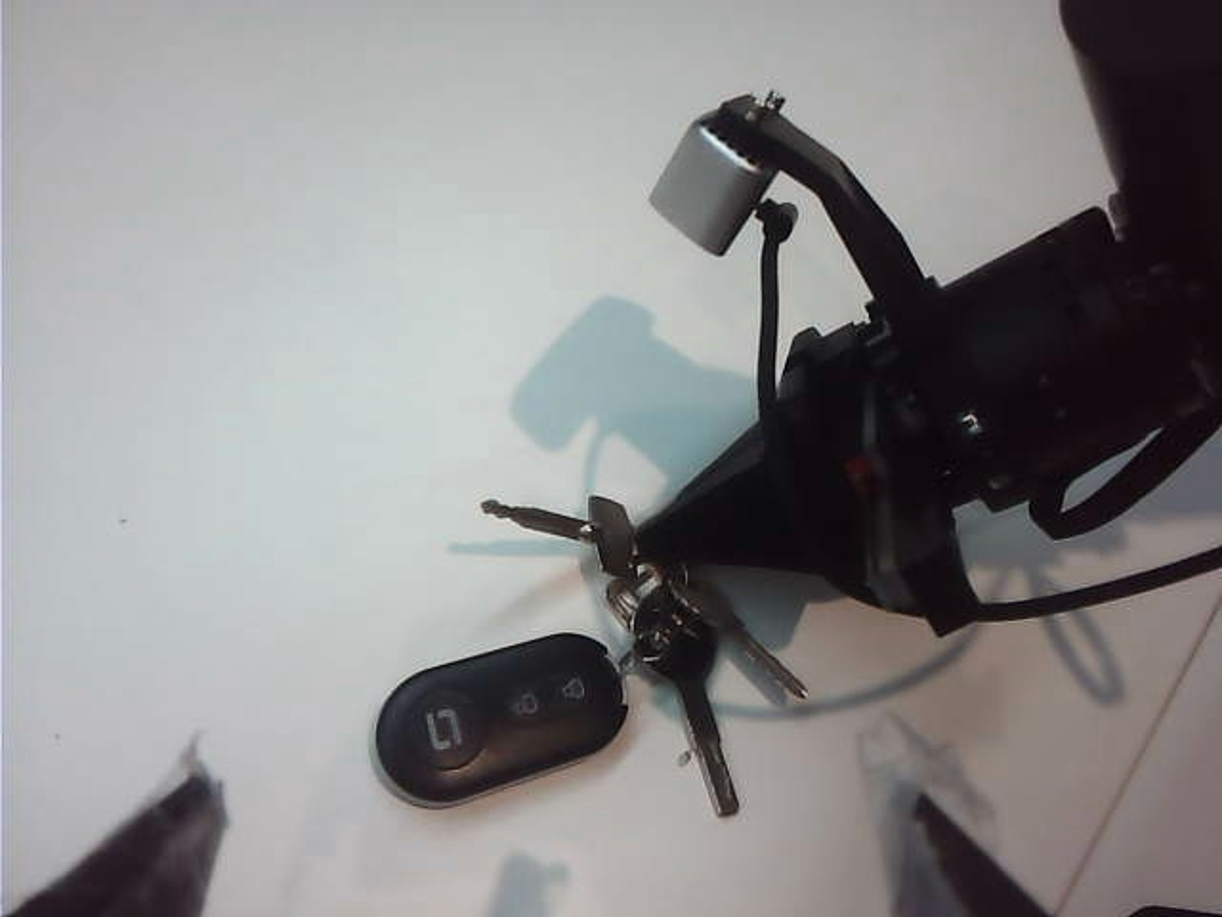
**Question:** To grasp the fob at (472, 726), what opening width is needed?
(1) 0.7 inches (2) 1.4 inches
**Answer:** 2

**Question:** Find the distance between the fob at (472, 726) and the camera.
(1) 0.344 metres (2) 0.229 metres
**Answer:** 2

